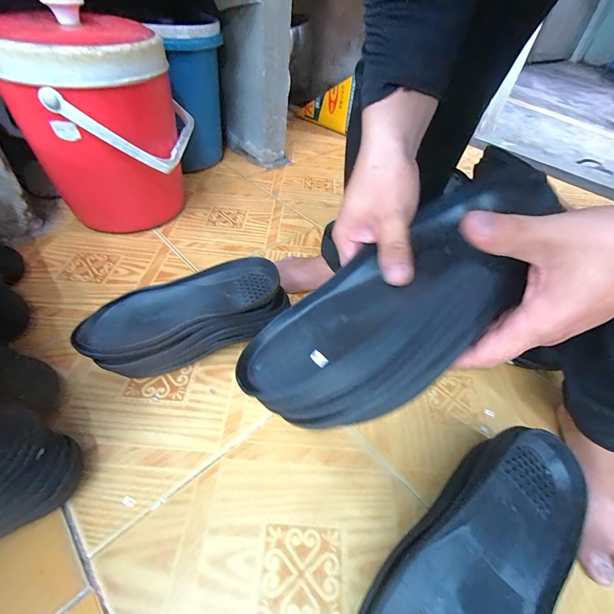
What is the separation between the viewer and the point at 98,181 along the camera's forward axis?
64.9 cm

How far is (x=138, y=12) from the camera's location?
2.084 feet

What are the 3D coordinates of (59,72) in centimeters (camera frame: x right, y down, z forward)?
(-35.2, -33.3, 45.7)

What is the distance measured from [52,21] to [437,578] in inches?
34.02

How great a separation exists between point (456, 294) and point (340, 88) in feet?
3.645

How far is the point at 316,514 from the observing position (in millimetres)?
366

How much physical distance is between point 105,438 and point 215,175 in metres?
0.726

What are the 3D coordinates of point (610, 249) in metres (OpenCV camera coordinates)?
(0.160, -0.030, 0.169)

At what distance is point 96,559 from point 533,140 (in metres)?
2.370

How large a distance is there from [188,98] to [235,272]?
531 millimetres

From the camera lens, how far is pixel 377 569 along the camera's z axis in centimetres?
33.3

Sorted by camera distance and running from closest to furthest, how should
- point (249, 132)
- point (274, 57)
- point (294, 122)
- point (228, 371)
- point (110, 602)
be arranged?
point (110, 602) < point (228, 371) < point (274, 57) < point (249, 132) < point (294, 122)

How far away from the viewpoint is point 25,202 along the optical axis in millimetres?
601

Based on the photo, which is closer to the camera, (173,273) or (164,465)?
(164,465)

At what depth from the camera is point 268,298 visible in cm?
47.1

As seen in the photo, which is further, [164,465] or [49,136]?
[49,136]

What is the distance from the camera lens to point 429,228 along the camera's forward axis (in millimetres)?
292

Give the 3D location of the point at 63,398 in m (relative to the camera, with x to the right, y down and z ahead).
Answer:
(-0.318, 0.119, 0.420)

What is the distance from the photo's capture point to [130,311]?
44.9 centimetres

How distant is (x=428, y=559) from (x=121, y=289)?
0.579m

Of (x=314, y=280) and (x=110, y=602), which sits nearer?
(x=110, y=602)

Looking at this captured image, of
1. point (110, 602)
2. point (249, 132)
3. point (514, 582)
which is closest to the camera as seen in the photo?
point (514, 582)

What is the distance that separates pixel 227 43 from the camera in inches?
32.25
